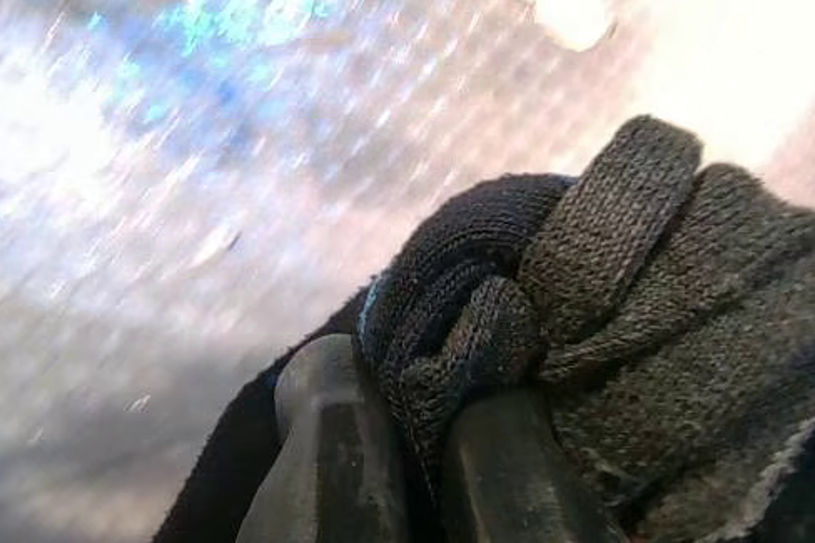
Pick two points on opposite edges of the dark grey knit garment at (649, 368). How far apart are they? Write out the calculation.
True size ≈ 4.9 cm
Opposite edges: (437, 212), (790, 471)
Apparent size = √((790 - 437)² + (471 - 212)²) = 438 px
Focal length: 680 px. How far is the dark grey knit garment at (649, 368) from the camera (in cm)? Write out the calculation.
Distance from the camera = focal length · true size / apparent size = 680 · 4.9 / 438 = 7.6 cm
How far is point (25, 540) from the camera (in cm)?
17.5
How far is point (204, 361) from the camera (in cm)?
17.5
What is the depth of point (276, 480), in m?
0.07
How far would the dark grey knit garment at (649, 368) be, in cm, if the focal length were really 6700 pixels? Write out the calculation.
Distance from the camera = focal length · true size / apparent size = 6700 · 4.9 / 438 = 75.0 cm
